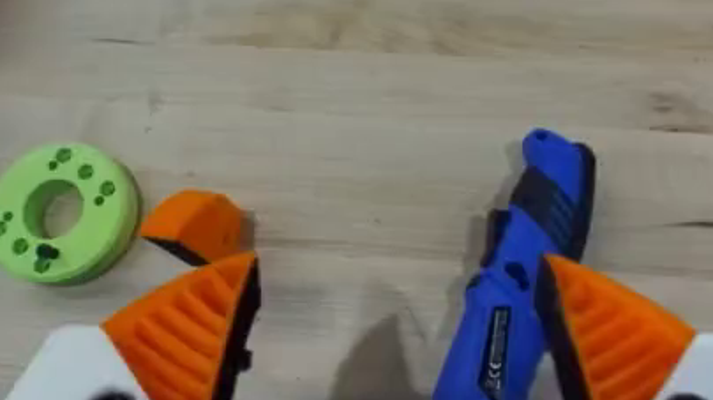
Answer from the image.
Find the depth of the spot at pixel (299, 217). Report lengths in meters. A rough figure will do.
around 0.39 m

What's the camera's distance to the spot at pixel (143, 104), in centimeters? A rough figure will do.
around 43 cm

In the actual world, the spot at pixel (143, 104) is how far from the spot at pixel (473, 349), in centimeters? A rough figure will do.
around 27 cm

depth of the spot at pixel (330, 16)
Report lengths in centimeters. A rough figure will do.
around 43 cm

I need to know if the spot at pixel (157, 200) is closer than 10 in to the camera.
no

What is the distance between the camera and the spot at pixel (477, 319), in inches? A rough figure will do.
around 12 in

